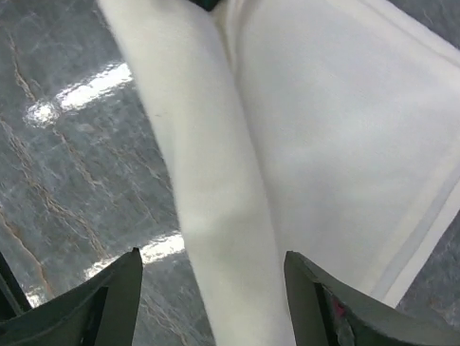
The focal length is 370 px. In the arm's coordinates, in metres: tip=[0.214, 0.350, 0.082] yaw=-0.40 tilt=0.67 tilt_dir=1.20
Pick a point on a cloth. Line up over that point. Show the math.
Cloth: at (325, 131)
Spot straight below the gripper: (215, 235)
Gap right in the image ~ 0.061 m
Gap up in the image ~ 0.051 m
Image right, in the arm's axes = (cos(yaw), sin(yaw)) = (cos(-0.40), sin(-0.40)) = (0.921, -0.389)
Image up, in the arm's axes = (-sin(yaw), cos(yaw)) = (0.389, 0.921)
Move = gap right * image right + gap up * image up = 0.061 * (0.921, -0.389) + 0.051 * (0.389, 0.921) = (0.076, 0.023) m
New position = tip + move = (0.214, 0.350) + (0.076, 0.023) = (0.290, 0.373) m
Distance to move = sqrt(0.076**2 + 0.023**2) = 0.079 m
Already lined up (within 0.02 m)? 0.079 >= 0.02, so no
